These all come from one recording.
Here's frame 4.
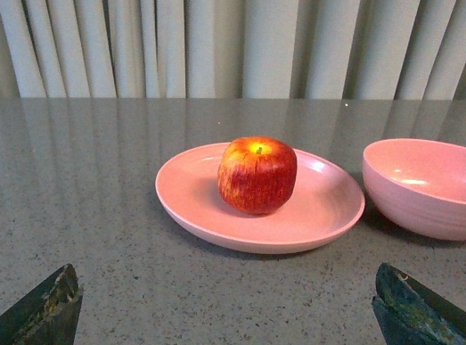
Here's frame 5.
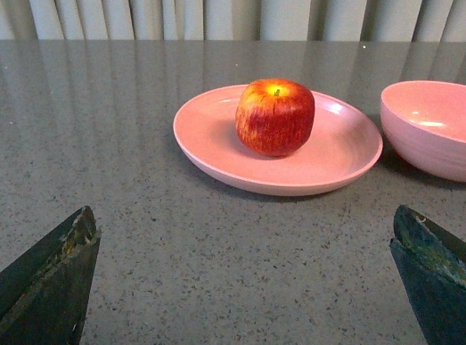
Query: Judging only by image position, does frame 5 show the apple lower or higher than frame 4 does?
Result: higher
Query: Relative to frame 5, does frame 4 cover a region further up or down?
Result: up
